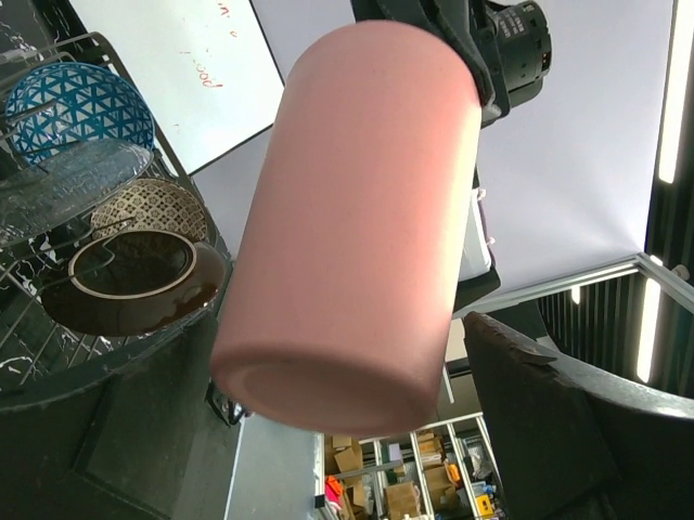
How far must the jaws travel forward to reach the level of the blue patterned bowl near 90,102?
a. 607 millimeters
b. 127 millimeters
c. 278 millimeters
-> c. 278 millimeters
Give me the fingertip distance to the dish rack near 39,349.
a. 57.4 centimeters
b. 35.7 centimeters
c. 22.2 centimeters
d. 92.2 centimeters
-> b. 35.7 centimeters
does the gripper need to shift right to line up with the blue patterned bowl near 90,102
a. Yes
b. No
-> b. No
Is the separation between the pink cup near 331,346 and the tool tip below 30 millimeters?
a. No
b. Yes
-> a. No
